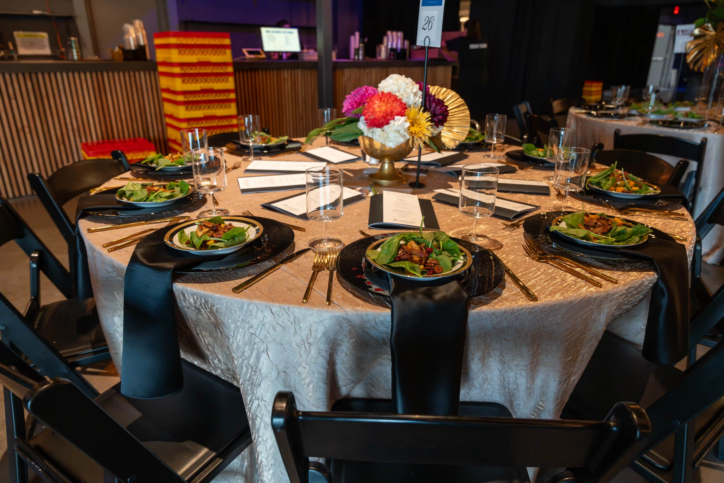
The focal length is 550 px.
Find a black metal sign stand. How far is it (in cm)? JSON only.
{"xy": [423, 106], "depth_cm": 152.4}
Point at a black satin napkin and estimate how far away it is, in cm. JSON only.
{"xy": [153, 319], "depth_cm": 102.6}
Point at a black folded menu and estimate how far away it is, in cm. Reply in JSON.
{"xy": [499, 204], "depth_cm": 144.5}
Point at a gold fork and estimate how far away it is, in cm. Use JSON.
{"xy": [567, 261], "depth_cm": 111.9}
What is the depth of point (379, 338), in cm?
98.3
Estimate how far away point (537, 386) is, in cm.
105.5
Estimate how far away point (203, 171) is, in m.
1.35
